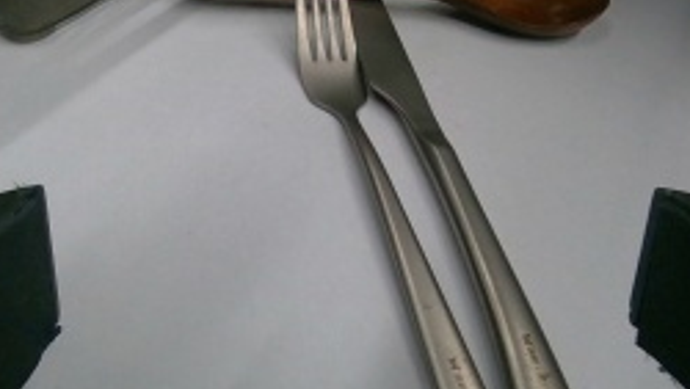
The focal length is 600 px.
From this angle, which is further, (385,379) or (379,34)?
(379,34)

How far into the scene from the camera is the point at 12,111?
186mm

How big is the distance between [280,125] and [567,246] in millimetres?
100

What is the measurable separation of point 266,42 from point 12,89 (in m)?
0.09

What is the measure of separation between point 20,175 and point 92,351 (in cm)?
6.3

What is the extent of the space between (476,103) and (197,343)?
0.14m

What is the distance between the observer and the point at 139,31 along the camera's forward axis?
223 millimetres

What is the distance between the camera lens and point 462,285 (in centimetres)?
17.5

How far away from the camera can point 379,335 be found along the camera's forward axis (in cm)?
16.1

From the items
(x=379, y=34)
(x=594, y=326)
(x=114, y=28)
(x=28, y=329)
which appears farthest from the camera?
(x=379, y=34)

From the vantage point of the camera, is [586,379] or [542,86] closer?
[586,379]

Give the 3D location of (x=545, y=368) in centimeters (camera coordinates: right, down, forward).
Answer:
(5.0, 4.3, 15.7)

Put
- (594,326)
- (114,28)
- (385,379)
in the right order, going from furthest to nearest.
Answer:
(114,28) > (594,326) > (385,379)

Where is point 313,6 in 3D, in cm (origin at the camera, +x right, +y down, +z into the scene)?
(-1.3, -7.7, 24.1)

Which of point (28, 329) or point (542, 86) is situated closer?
point (28, 329)

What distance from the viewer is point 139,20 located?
0.745 ft

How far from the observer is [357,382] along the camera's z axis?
5.95 inches

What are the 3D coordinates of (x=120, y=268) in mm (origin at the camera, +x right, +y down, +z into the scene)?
(-61, 20, 158)

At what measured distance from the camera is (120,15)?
0.23m

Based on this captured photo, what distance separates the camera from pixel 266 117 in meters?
0.21

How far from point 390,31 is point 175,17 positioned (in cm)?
8.7

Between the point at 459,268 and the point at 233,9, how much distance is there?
14.2 centimetres

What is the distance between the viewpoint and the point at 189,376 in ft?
0.47
